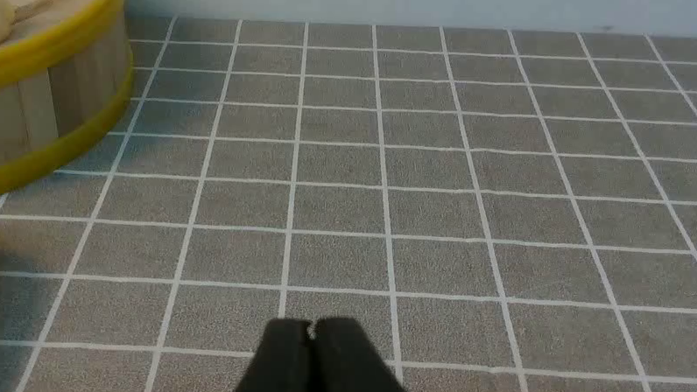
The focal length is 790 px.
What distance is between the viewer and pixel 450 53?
0.54 m

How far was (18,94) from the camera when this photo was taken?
37.1cm

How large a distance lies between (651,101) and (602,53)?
64 mm

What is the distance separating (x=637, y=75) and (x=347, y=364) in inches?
19.10

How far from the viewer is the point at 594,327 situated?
0.34 meters

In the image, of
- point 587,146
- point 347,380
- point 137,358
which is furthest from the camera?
point 587,146

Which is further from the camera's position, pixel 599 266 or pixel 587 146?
pixel 587 146

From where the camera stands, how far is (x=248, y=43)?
0.54 m

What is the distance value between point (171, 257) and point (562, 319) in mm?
174

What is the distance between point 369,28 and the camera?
1.876 feet

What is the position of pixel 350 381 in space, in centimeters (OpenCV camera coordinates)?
(0.0, 2.2, 9.5)

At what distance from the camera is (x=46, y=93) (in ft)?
1.26

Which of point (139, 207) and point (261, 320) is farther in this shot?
point (139, 207)

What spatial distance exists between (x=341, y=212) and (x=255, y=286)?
0.07 m

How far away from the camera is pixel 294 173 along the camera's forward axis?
1.383ft

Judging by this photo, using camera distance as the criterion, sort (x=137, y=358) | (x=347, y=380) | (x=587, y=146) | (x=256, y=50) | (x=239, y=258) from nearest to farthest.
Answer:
(x=347, y=380), (x=137, y=358), (x=239, y=258), (x=587, y=146), (x=256, y=50)

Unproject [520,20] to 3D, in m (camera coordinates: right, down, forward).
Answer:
(0.123, -0.126, 0.578)

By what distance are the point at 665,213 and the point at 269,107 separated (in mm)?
224

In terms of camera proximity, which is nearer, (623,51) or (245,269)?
(245,269)

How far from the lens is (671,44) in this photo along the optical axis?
576 mm

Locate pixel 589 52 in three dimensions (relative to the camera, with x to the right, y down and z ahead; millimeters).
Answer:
(165, -99, 558)

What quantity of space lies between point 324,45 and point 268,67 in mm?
50

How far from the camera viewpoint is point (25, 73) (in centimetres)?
36.9
